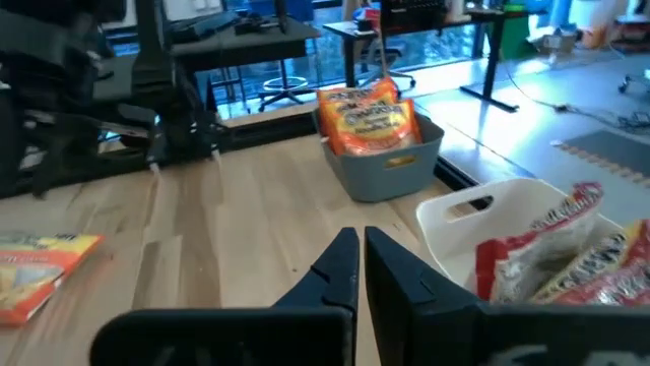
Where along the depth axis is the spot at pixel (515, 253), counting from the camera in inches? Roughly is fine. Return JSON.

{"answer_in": 9}

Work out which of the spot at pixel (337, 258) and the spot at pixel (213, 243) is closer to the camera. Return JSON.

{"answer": "spot at pixel (337, 258)"}

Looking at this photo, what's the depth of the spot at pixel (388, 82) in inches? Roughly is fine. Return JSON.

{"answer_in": 20}

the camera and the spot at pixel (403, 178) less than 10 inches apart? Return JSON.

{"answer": false}

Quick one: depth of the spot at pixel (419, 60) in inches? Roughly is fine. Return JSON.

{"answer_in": 150}

